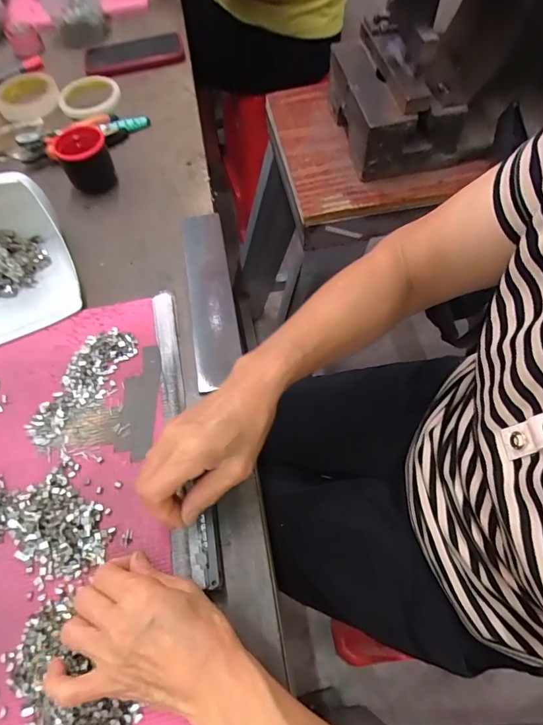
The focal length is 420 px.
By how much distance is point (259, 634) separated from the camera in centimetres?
31.8

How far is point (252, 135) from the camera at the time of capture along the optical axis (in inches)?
51.83

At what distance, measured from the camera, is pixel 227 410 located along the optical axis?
1.015 feet

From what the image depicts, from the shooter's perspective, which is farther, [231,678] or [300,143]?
[300,143]

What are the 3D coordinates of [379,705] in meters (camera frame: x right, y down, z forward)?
(0.218, 0.695, 0.825)

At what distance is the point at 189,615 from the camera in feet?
0.876

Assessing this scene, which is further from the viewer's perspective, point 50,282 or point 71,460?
point 50,282

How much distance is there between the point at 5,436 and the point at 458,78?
684mm

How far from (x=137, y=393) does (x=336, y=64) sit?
1.884 feet

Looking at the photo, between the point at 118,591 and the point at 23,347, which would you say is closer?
the point at 118,591

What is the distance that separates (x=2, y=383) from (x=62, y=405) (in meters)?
0.075

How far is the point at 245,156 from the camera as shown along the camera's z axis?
138.2 cm

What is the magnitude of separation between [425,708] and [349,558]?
602 millimetres

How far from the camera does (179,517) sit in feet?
1.010

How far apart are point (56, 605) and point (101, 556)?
4.7cm

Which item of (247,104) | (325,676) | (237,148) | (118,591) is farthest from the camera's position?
(237,148)

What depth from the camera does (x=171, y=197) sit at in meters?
0.583

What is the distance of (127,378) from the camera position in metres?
0.424

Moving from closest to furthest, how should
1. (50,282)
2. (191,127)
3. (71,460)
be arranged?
(71,460), (50,282), (191,127)

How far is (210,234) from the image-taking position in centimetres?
52.2

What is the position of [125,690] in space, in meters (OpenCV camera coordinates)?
(-0.094, 0.210, 0.255)

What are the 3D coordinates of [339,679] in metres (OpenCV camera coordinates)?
(0.141, 0.662, 0.852)

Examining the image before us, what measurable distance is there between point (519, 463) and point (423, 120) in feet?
1.545
